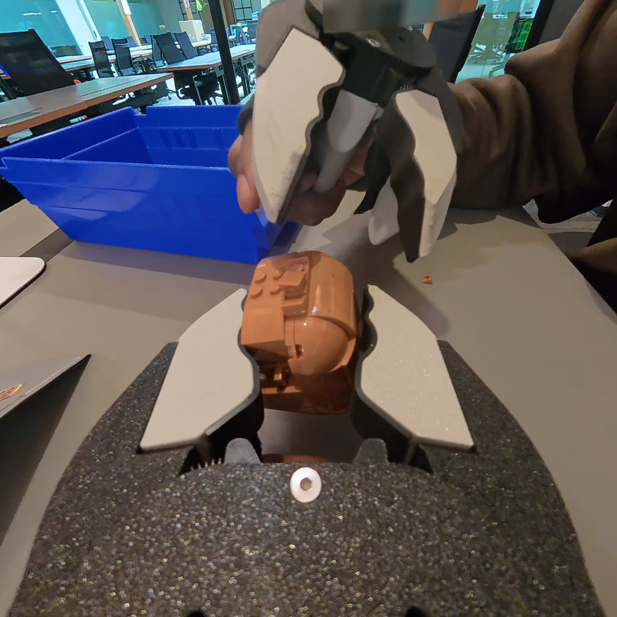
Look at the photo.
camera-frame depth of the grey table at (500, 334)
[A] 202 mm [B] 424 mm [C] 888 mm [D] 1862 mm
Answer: [A]
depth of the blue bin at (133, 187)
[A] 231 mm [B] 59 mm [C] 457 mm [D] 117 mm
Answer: [A]
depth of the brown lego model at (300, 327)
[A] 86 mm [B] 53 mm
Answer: [A]
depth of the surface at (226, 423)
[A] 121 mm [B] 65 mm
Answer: [B]
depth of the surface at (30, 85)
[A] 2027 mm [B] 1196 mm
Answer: [A]
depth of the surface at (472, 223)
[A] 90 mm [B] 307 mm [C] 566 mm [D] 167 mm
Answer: [B]
